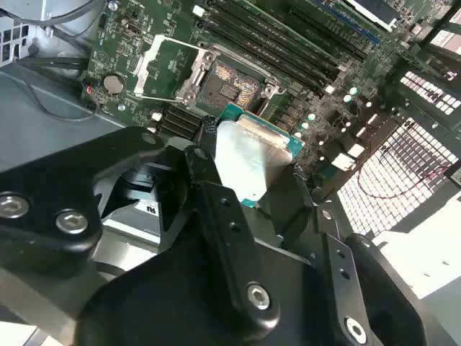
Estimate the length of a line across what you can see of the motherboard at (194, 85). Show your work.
Real span ≈ 31.1 cm
Edges: (83, 85), (382, 85)
Span in pixels = 382 - 83 = 299 px
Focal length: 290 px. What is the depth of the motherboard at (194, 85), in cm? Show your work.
Distance = focal length × real span / span in pixels = 290 × 31.1 / 299 = 30.2 cm
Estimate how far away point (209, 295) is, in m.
0.066
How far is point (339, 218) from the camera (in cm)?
31.4
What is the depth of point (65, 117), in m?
0.286
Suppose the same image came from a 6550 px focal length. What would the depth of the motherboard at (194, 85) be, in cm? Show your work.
Distance = focal length × real span / span in pixels = 6550 × 31.1 / 299 = 681.3 cm
